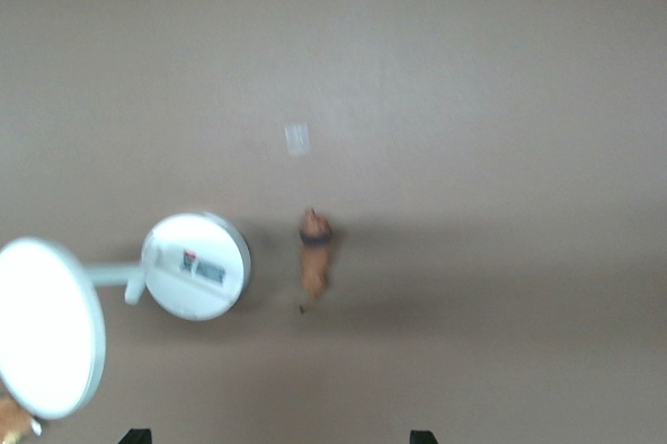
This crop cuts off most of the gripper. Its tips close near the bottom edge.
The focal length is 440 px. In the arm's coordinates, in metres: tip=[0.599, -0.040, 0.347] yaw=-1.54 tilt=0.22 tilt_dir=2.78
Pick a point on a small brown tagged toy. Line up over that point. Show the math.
Small brown tagged toy: pixel (314, 231)
Where the gripper would land: (323, 254)
Offset right in the image ≈ -0.007 m
Offset up in the image ≈ 0.025 m
Image right, in the arm's axes = (cos(yaw), sin(yaw)) = (cos(-1.54), sin(-1.54)) = (0.031, -1.000)
Image up, in the arm's axes = (-sin(yaw), cos(yaw)) = (1.000, 0.031)
Move = offset right × image right + offset up × image up = -0.007 × (0.031, -1.000) + 0.025 × (1.000, 0.031) = (0.025, 0.008) m
New position = tip + move = (0.599, -0.040) + (0.025, 0.008) = (0.624, -0.032) m
Distance to move = √(0.025² + 0.008²) = 0.026 m
Lined up before moving (within 0.02 m)? 0.026 ≥ 0.02, so no
